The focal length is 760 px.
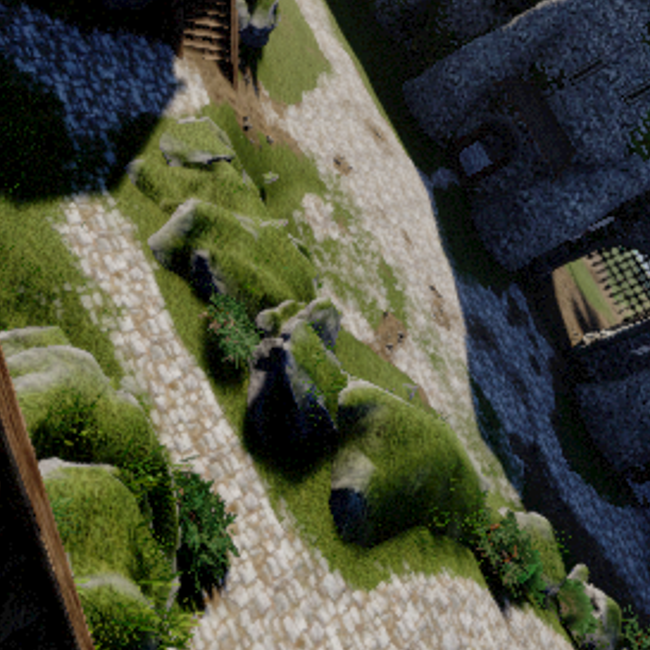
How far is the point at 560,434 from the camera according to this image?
39.8 meters

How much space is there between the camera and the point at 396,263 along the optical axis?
33195 mm

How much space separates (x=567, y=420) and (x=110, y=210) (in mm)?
29999

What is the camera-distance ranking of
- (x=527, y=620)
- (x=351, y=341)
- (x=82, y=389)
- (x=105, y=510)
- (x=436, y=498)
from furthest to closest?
(x=351, y=341)
(x=527, y=620)
(x=436, y=498)
(x=82, y=389)
(x=105, y=510)

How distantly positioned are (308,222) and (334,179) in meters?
4.00

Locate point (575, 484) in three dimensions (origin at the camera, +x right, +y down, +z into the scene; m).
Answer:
(11.12, 6.82, 38.48)

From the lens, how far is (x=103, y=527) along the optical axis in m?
10.1

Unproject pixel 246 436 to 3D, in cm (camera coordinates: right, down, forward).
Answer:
(-187, 240, 1794)

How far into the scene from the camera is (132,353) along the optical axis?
53.7ft

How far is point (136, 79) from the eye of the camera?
20.7 metres

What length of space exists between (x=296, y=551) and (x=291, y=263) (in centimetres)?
803

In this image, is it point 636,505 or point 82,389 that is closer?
point 82,389

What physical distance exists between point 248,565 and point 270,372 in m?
4.32

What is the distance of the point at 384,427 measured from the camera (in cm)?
2033

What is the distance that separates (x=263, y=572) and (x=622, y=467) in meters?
31.7

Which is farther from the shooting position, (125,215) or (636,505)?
(636,505)

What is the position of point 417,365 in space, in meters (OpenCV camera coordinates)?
(3.42, 1.32, 30.90)

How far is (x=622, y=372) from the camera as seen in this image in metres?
46.0

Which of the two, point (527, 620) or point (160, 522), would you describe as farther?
point (527, 620)

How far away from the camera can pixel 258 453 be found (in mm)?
17999

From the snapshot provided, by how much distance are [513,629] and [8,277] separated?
17087mm

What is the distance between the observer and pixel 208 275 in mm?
18859

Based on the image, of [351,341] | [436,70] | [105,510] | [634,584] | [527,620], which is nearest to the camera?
[105,510]
